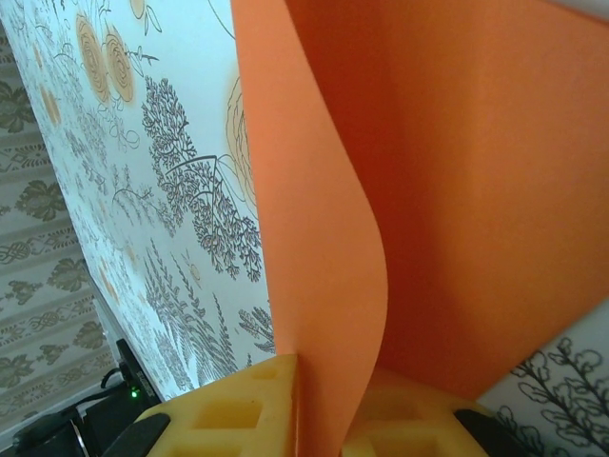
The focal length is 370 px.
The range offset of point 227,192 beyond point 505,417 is 52 millimeters.
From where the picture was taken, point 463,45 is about 47 millimeters away.
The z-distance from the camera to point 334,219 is 65 millimeters.
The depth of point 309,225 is 70 millimeters.
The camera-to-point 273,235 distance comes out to 81 millimeters.
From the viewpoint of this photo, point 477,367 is 61 millimeters away.
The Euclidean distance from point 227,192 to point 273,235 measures 37 millimeters.
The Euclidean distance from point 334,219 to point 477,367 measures 34 millimeters.
